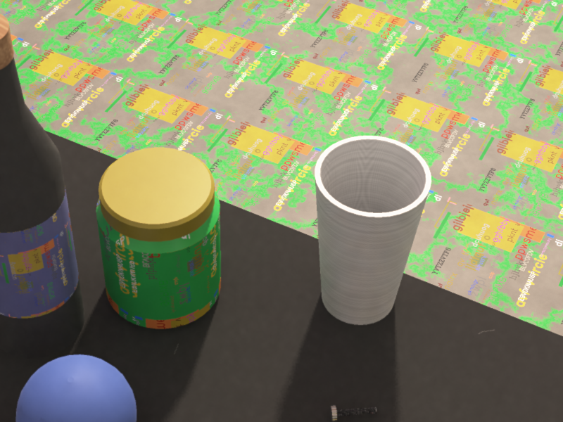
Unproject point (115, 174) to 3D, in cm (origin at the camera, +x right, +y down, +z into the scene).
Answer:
(-10.0, -2.2, 67.5)

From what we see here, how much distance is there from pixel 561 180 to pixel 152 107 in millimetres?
740

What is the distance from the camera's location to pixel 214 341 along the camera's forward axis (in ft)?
2.34

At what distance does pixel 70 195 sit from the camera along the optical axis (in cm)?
79.8

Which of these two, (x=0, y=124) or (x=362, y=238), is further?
(x=362, y=238)

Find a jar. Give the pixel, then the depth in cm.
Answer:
(160,237), 65.3 cm

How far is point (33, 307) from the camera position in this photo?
66.4 cm

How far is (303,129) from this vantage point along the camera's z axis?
2.02 metres

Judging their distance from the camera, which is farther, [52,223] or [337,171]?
[337,171]

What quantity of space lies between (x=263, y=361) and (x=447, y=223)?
119.9 cm

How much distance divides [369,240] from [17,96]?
216mm

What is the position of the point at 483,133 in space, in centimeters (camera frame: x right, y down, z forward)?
(36.4, -14.0, 202.3)

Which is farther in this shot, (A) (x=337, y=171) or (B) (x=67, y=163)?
(B) (x=67, y=163)

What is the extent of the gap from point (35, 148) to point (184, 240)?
0.360 ft

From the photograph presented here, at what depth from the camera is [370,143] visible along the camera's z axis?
0.69 meters

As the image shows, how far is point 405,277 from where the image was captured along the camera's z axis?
754mm

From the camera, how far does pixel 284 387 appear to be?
689 millimetres

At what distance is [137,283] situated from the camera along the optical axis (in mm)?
681
